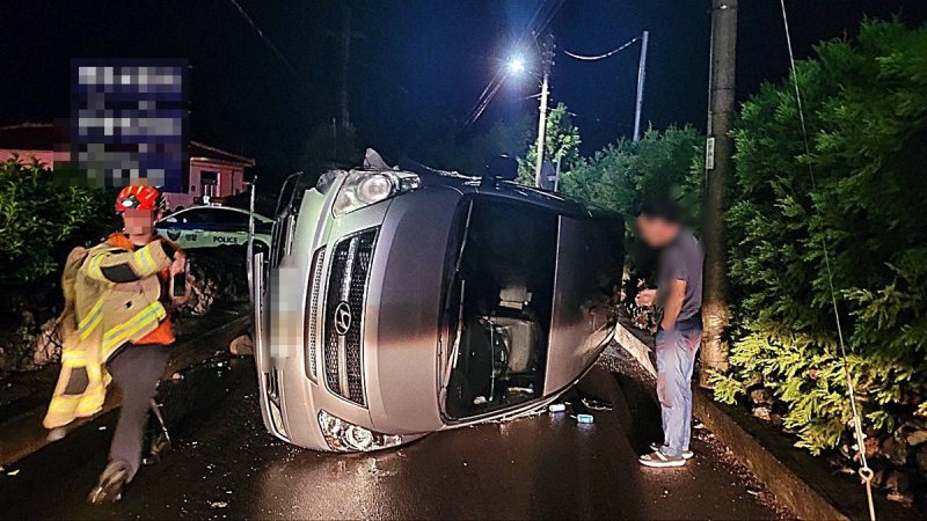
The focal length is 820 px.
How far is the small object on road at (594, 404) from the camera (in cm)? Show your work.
Opposite edges: (580, 400), (612, 408)
Physical size ≈ 30.8 cm
Size in the image = √((612 - 580)² + (408 - 400)²) = 33 px
Depth = focal length × physical size / size in the image = 820 × 30.8 / 33 = 765.3 cm
